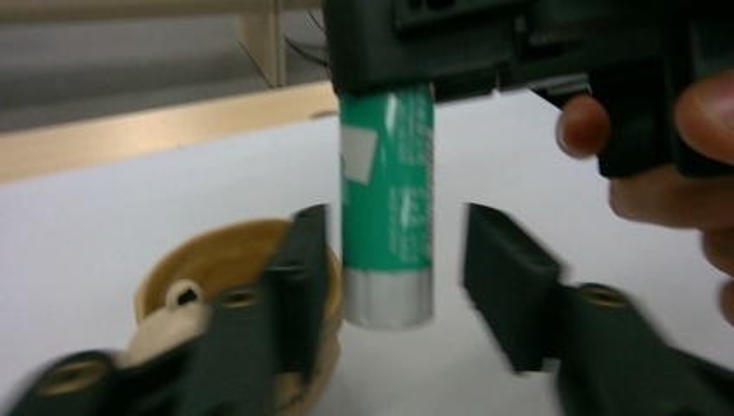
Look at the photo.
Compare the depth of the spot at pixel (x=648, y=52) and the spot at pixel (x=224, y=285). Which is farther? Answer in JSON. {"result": "spot at pixel (x=224, y=285)"}
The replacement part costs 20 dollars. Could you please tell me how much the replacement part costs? The replacement part costs 20 dollars.
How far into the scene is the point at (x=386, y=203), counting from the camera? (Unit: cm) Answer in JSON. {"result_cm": 9.1}
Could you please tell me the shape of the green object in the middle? A cylinder
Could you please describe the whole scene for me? A green cylinder with a silver end is held upright by a dark device above a white surface, with the blurry dark jaws of a gripper in the foreground. Behind the jaws on the left is a yellowish-brown cup-like container with a pale object at its rim. A person's fingers are visible on the right, and a light wood edge runs across the background.
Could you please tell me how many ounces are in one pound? There are 16 ounces in one pound.
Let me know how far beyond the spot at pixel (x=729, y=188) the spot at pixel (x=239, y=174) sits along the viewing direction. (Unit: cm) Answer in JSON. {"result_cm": 22.2}
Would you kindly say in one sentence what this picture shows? It shows a close-up view past dark gripper jaws of a tabletop scene, with a hand at the right side.
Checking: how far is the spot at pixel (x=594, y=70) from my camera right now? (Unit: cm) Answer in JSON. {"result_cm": 9.8}
